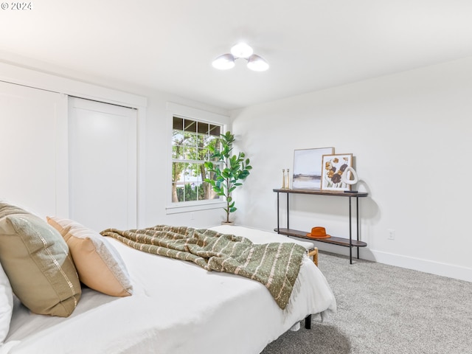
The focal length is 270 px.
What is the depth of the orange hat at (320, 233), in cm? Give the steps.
Edges: (306, 235), (330, 235)
True span ≈ 33.1 cm
Span in the image = 330 - 306 = 24 px
Distance = focal length · true span / span in the image = 270 · 33.1 / 24 = 372.4 cm
